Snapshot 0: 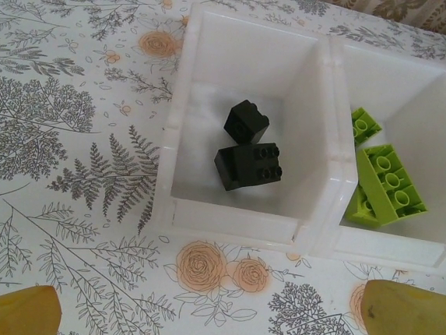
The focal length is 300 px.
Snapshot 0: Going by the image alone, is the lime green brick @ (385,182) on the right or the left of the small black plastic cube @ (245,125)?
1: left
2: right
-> 2
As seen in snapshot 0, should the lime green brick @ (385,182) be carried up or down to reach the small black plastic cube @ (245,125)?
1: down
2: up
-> 2
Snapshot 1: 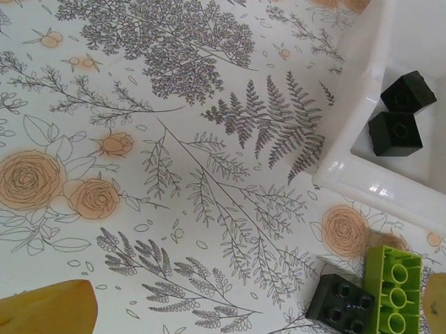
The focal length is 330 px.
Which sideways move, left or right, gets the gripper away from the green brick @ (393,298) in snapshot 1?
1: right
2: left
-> 2
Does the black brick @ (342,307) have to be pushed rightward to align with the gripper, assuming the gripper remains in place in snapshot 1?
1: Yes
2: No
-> 2
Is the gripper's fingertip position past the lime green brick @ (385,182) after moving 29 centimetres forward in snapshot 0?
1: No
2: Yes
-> 2
